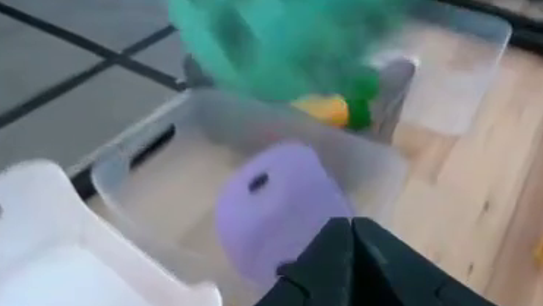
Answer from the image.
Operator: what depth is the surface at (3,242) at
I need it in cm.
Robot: 35.6 cm.
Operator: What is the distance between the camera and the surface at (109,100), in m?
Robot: 2.087 m.
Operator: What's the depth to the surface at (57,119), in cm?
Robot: 199.4 cm.
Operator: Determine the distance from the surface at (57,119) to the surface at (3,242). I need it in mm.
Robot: 1780 mm.
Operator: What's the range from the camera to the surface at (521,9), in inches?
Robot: 28.3 in.
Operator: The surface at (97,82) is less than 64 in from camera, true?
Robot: No.
